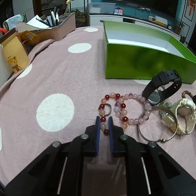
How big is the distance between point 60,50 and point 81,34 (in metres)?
0.150

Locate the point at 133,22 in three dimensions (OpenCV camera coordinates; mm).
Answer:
(654, -1430, 1223)

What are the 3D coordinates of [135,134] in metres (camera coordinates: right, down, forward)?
(0.053, 0.053, 0.117)

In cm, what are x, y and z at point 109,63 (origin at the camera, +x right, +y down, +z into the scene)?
(1.8, -5.7, 14.2)

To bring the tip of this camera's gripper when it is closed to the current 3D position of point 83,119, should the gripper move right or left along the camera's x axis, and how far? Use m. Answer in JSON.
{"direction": "left", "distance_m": 0.030}

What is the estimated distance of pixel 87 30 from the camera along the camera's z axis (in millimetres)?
356

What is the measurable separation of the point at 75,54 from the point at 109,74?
0.413 ft

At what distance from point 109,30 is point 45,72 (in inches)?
9.38

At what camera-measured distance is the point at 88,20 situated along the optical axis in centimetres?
128.2

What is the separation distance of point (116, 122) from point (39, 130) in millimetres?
122

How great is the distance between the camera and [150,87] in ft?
0.404

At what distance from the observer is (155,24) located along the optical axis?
109.5 cm

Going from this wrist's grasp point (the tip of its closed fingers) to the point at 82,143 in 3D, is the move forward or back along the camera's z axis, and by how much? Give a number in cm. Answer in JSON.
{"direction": "back", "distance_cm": 5.9}

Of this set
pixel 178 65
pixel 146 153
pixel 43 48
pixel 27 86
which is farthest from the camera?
pixel 43 48

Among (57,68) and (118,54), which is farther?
(57,68)

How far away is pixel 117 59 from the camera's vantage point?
0.136 m

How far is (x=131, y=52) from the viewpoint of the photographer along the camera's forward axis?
12.2 cm

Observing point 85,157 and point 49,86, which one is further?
point 49,86

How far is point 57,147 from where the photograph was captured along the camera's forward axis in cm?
6.5

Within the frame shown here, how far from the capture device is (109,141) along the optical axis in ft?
0.376

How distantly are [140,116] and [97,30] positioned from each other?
16.40 inches

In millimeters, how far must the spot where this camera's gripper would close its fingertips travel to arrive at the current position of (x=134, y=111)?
50

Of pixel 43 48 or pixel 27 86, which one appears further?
pixel 43 48

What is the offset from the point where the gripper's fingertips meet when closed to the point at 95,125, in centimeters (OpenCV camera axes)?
(-1.0, 0.0, -2.8)

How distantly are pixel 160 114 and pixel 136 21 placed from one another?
185.8 cm

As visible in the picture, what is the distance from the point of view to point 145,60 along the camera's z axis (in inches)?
5.14

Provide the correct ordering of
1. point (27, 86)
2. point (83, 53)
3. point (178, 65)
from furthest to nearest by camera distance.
1. point (83, 53)
2. point (27, 86)
3. point (178, 65)
